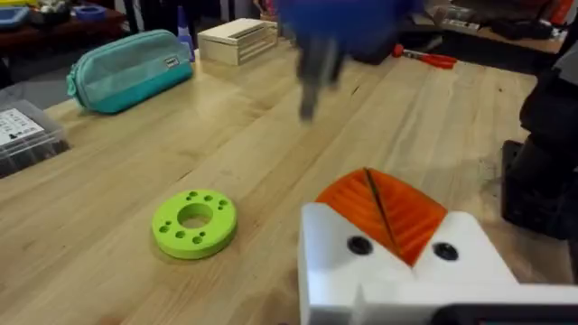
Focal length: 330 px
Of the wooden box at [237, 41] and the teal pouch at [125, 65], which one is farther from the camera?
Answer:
The wooden box
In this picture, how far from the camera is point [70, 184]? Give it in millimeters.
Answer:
Approximately 415 mm
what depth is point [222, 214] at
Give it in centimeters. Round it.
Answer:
Approximately 36 cm
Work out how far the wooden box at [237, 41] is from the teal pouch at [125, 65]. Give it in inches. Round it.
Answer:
Approximately 10 in
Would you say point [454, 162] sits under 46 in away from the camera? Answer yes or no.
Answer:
Yes
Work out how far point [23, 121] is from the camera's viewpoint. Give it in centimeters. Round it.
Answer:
Approximately 46 cm
